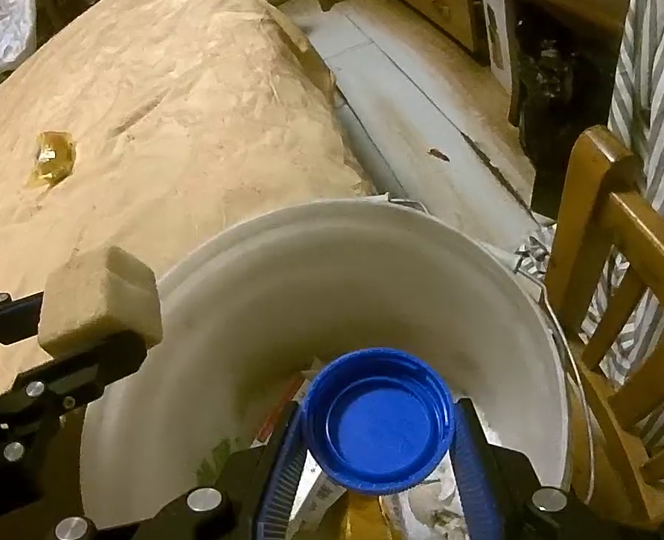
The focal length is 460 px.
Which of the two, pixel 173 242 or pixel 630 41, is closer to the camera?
pixel 173 242

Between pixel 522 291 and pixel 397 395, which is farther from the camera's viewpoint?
pixel 522 291

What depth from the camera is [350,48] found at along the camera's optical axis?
1457 mm

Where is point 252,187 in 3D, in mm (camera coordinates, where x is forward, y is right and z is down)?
(334, -60, -61)

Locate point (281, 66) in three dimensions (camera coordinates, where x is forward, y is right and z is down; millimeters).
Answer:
(454, -58, -217)

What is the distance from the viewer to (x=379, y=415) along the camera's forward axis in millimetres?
119

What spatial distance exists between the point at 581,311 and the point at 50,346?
34.7cm

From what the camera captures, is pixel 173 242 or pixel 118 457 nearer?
pixel 118 457

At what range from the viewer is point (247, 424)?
0.333 m

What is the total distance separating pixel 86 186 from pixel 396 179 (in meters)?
0.753

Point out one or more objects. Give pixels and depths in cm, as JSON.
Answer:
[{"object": "round blue bottle cap", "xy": [381, 421], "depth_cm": 11.8}, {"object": "sponge", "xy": [100, 297], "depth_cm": 15.6}]

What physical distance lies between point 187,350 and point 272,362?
76 millimetres

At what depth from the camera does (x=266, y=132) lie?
0.370 metres

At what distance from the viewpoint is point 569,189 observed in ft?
0.852

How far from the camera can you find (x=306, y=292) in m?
0.300

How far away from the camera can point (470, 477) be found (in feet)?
0.290

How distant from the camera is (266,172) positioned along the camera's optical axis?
1.115ft

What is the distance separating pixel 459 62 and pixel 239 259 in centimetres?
122.0
